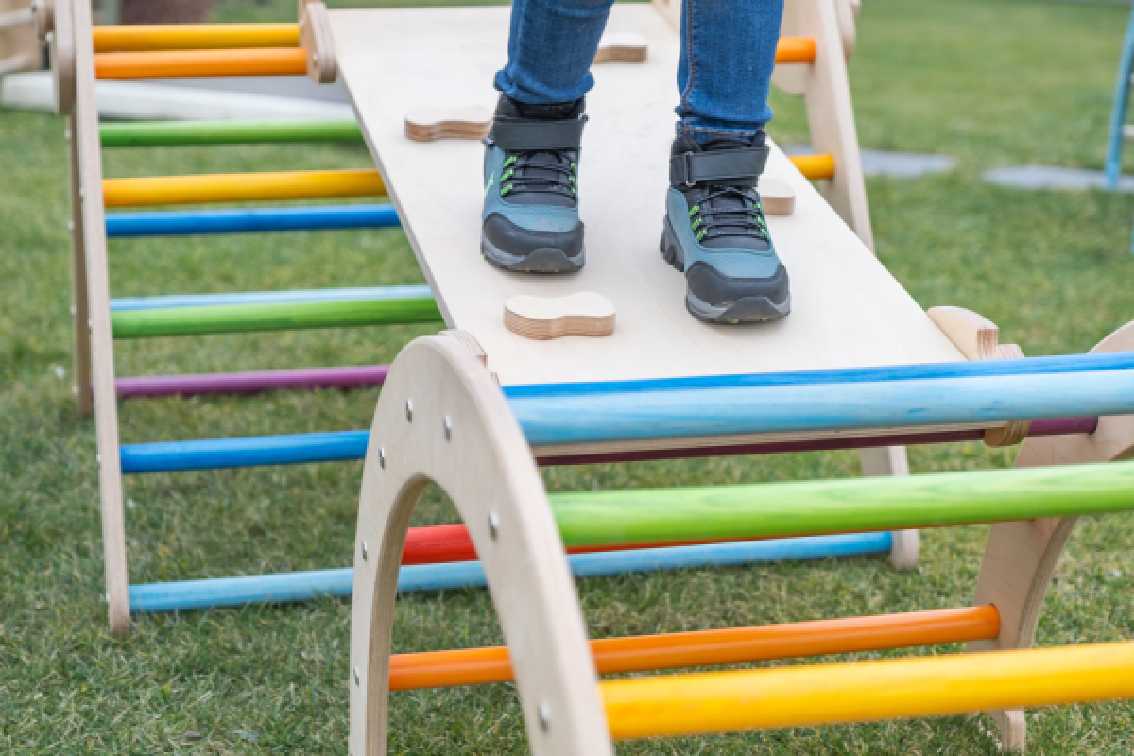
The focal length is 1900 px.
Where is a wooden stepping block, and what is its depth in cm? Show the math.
Position in the image: (560, 316)
Edge pixels: (505, 316), (613, 314)
Apparent span = √((613 - 505)² + (316 - 314)²) = 108 px
Physical span ≈ 8.8 cm
Distance = focal length · physical span / apparent span = 1900 · 8.8 / 108 = 154.8 cm
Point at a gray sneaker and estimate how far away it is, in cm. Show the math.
Position in the image: (722, 233)
Edge pixels: (704, 146), (743, 322)
Apparent span = √((743 - 704)² + (322 - 146)²) = 180 px
Physical span ≈ 15.3 cm
Distance = focal length · physical span / apparent span = 1900 · 15.3 / 180 = 161.5 cm
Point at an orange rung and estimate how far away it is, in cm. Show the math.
Position in the image: (713, 645)
Edge pixels: (390, 673), (996, 622)
Apparent span = √((996 - 390)² + (673 - 622)²) = 608 px
Physical span ≈ 48.5 cm
Distance = focal length · physical span / apparent span = 1900 · 48.5 / 608 = 151.6 cm
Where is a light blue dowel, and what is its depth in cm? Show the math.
Position in the image: (477, 573)
Edge pixels: (131, 601), (891, 539)
Apparent span = √((891 - 131)² + (601 - 539)²) = 763 px
Physical span ≈ 76.4 cm
Distance = focal length · physical span / apparent span = 1900 · 76.4 / 763 = 190.2 cm
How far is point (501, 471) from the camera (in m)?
1.163
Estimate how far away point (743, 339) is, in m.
1.575
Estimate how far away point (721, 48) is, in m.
1.634
